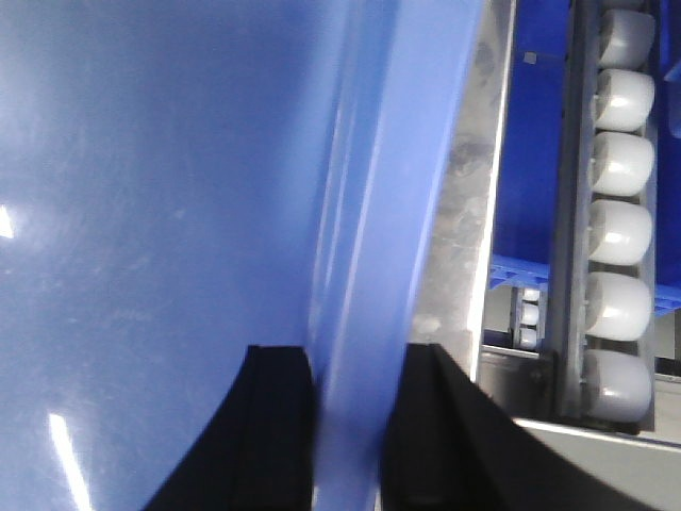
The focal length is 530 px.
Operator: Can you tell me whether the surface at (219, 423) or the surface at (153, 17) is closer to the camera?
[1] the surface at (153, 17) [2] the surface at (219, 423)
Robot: 2
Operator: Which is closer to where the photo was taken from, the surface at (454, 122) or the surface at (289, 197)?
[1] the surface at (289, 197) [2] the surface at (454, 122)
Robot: 2
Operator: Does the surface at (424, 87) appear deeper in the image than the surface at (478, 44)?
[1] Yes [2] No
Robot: 2
